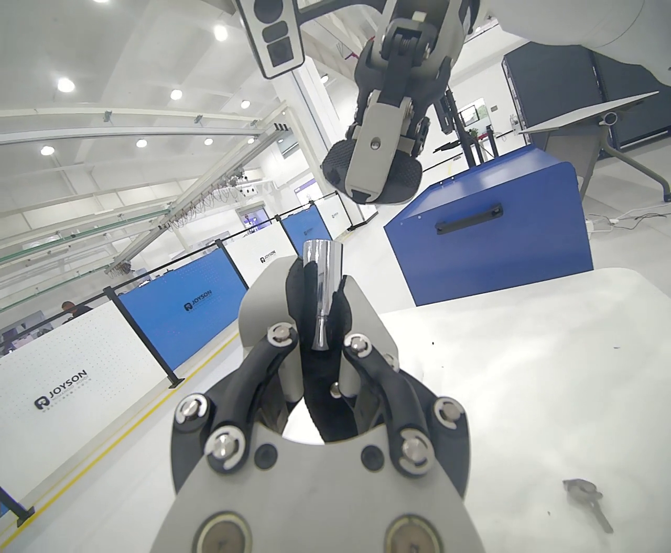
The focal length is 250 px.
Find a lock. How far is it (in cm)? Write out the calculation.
Location: (321, 294)
Edges: (322, 239), (322, 351)
Apparent size = 351 − 239 = 112 px
Physical size ≈ 5.1 cm
Depth = focal length × physical size ÷ apparent size = 250 × 5.1 ÷ 112 = 11.4 cm
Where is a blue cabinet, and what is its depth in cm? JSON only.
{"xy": [487, 229], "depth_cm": 56.1}
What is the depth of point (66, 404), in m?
2.055
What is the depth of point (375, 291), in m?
2.471
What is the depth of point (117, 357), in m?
2.403
